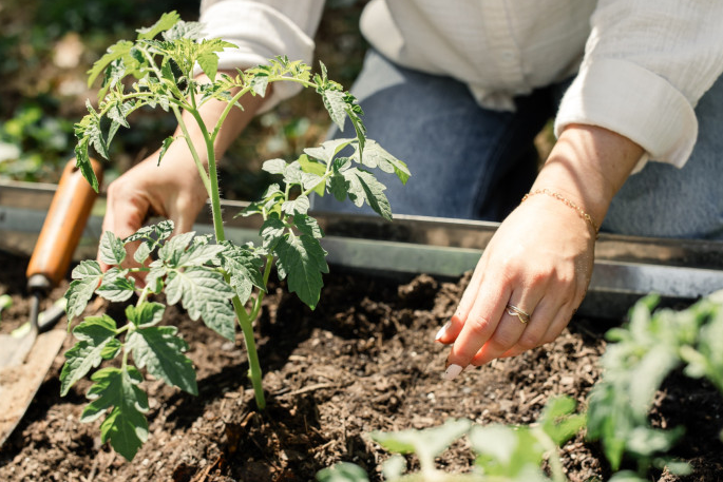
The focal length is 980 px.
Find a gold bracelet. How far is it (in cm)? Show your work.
Pixel: (568, 205)
Opposite edges: (535, 189), (596, 225)
Span in pixels = √((596 − 535)² + (225 − 189)²) = 71 px
Actual span ≈ 6.1 cm
Depth = focal length × actual span / span in pixels = 980 × 6.1 / 71 = 84.2 cm
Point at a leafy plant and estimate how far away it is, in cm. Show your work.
Pixel: (206, 255)
Opposite edges: (114, 445), (276, 59)
Span in pixels = √((276 − 114)² + (445 − 59)²) = 419 px
Actual span ≈ 31.4 cm
Depth = focal length × actual span / span in pixels = 980 × 31.4 / 419 = 73.4 cm
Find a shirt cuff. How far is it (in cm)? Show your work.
Pixel: (631, 109)
Opposite edges: (573, 82), (695, 138)
Span in pixels = √((695 − 573)² + (138 − 82)²) = 134 px
Actual span ≈ 12.0 cm
Depth = focal length × actual span / span in pixels = 980 × 12.0 / 134 = 87.8 cm
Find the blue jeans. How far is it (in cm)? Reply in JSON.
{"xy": [510, 161], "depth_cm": 121.1}
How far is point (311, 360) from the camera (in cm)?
94.2
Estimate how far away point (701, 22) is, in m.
0.894
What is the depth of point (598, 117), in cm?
87.1
